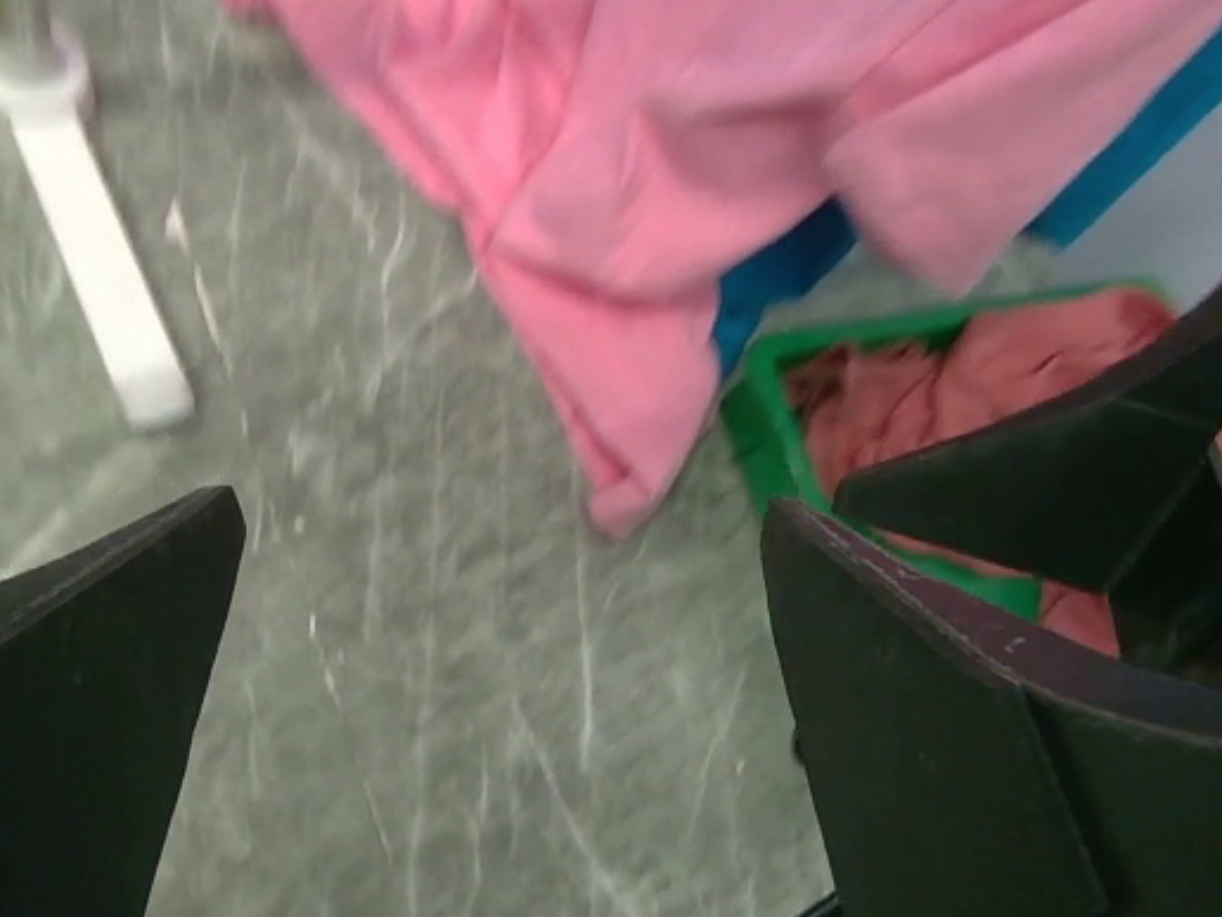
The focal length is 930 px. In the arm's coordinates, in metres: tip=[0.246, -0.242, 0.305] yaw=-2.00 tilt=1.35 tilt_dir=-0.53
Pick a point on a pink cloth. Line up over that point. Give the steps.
Pink cloth: at (669, 36)
Going straight down, the gripper lands at: (259, 720)
Gap right in the picture ~ 0.135 m
Gap up in the picture ~ 0.313 m
Picture right, in the arm's axes = (cos(yaw), sin(yaw)) = (cos(-2.00), sin(-2.00)) = (-0.416, -0.909)
Picture up, in the arm's axes = (-sin(yaw), cos(yaw)) = (0.909, -0.416)
Move = gap right * picture right + gap up * picture up = 0.135 * (-0.416, -0.909) + 0.313 * (0.909, -0.416) = (0.228, -0.253) m
Goal = tip + move = (0.246, -0.242) + (0.228, -0.253) = (0.474, -0.495) m
Length of the move = sqrt(0.228**2 + (-0.253)**2) = 0.341 m
Lined up already (within 0.02 m)? 0.341 >= 0.02, so no
